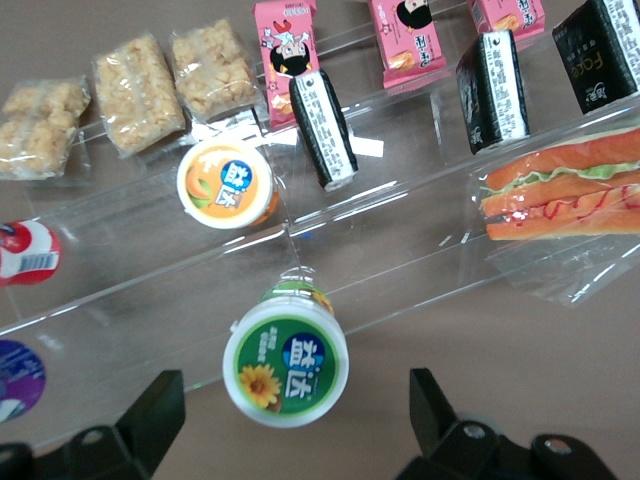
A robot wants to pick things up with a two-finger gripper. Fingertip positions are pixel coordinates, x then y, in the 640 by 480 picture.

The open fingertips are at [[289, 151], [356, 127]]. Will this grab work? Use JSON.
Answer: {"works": true}

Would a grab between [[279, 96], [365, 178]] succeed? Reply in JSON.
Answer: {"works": true}

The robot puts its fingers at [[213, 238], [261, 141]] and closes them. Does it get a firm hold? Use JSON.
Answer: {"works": true}

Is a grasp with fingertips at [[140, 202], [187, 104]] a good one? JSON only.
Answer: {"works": false, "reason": "misses"}

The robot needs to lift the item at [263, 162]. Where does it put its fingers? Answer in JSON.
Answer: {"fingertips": [[206, 239], [263, 138]]}

